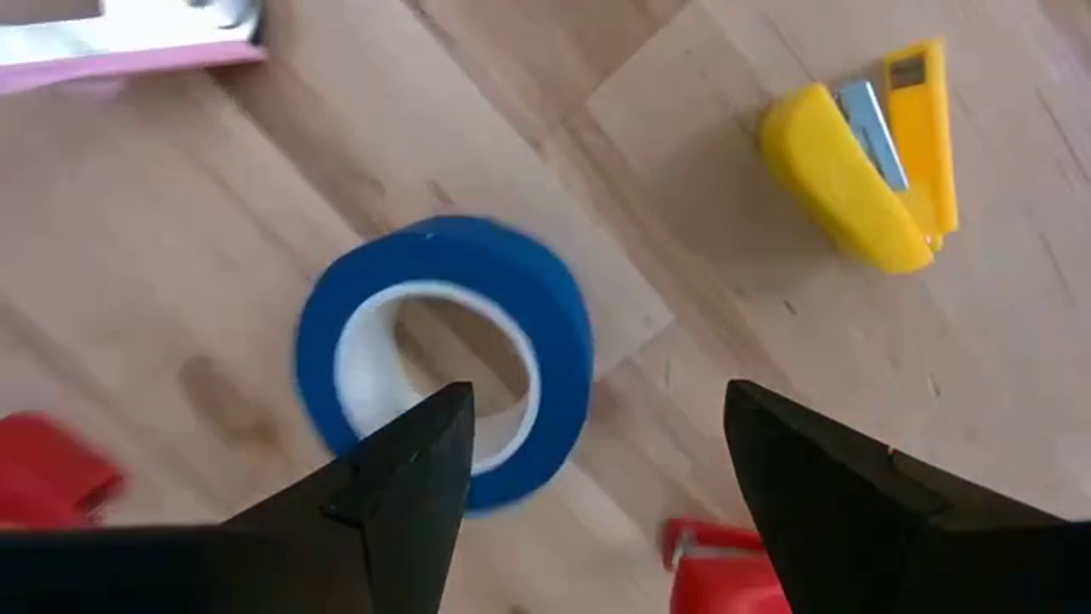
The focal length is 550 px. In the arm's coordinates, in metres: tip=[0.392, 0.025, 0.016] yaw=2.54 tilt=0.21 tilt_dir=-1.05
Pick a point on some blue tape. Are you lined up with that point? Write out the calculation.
Blue tape: at (447, 362)
Where the gripper would land: (615, 356)
Error right in the picture ≈ -0.042 m
Error up in the picture ≈ -0.004 m
Picture right, in the arm's axes = (cos(yaw), sin(yaw)) = (cos(2.54), sin(2.54)) = (-0.824, 0.566)
Picture up, in the arm's axes = (-sin(yaw), cos(yaw)) = (-0.566, -0.824)
Move = error right × picture right + error up × picture up = -0.042 × (-0.824, 0.566) + (-0.004) × (-0.566, -0.824) = (0.037, -0.020) m
Target = tip + move = (0.392, 0.025) + (0.037, -0.020) = (0.429, 0.005) m
Distance to move = √(0.037² + (-0.020)²) = 0.042 m
Lined up (within 0.02 m)? 0.042 ≥ 0.02, so no
